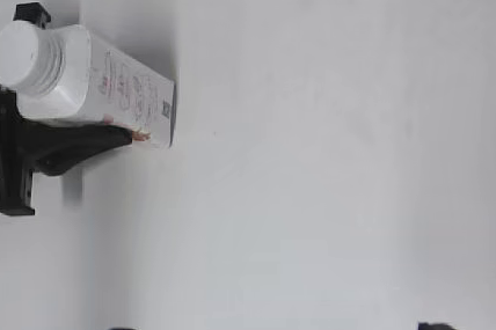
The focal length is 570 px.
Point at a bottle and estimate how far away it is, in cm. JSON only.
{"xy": [84, 73], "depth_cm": 33.7}
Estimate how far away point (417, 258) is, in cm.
35.3
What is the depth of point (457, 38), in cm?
34.7
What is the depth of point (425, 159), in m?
0.352
